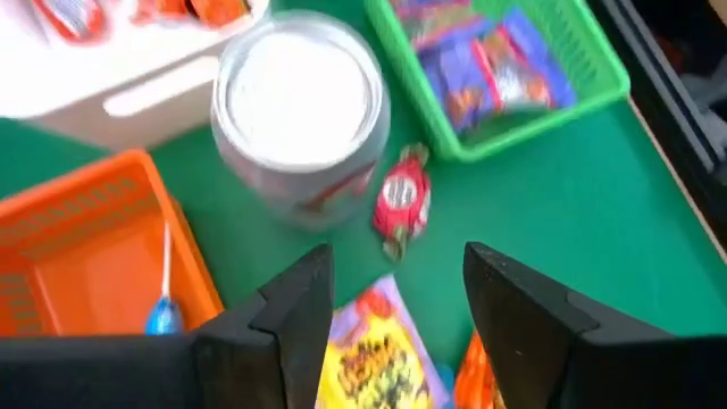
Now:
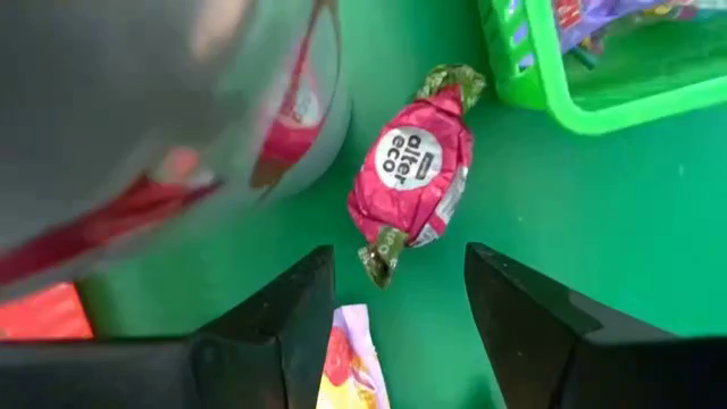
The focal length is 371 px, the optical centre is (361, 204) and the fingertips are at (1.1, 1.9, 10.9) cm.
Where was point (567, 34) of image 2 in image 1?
[457, 123]
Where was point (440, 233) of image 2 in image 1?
[423, 227]
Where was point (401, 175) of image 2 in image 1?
[398, 200]
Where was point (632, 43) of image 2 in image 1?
[491, 125]
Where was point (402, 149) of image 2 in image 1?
[396, 188]
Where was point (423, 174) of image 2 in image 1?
[408, 198]
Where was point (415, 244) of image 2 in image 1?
[412, 235]
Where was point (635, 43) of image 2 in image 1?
[494, 125]
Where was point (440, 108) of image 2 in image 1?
[410, 165]
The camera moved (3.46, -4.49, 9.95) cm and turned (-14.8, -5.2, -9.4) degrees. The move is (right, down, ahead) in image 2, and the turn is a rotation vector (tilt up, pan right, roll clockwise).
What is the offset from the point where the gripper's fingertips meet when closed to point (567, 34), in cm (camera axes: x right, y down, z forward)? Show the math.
Same point in image 1: (457, 123)
Lens distortion: too large to triangulate
Depth by eye ≈ 9.5 cm
Right of the camera = (x − centre x) × depth ÷ focal length = (567 − 361) × 9.5 ÷ 371 = 5.3 cm
Down from the camera = (y − centre y) × depth ÷ focal length = (34 − 204) × 9.5 ÷ 371 = -4.4 cm
From the fingertips = (right, down, depth) − fingertips = (5.3, -4.4, 9.5) − (1.1, 1.9, 10.9) = (4.2, -6.3, -1.4) cm
Is that point where the fingertips would close? no
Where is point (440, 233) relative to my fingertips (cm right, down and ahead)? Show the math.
Same point in image 1: (423, 227)
Lens distortion: small
Without the rotation = (423, 227) rotated by (14.8, 5.2, 9.4) degrees = (463, 143)
Parallax in y = 143 − 233 = -90 px
Pixels from centre = 143 − 204 = -61 px
Depth = (focal length × move down − pixels from centre × move ahead) ÷ parallax = (371 × (-4.49) − (-61) × 9.95) ÷ (-90) = (-1665.79 − (-606.95)) ÷ (-90) = -1058.84 ÷ (-90) = 11.8 cm
Right of the camera = (x − centre x) × depth ÷ focal length = (440 − 361) × 11.8 ÷ 371 = 2.5 cm
Down from the camera = (y − centre y) × depth ÷ focal length = (233 − 204) × 11.8 ÷ 371 = 0.9 cm
From the fingertips = (right, down, depth) − fingertips = (2.5, 0.9, 11.8) − (1.1, 1.9, 10.9) = (1.4, -1.0, 0.9) cm
Is that point where the fingertips would close? maybe
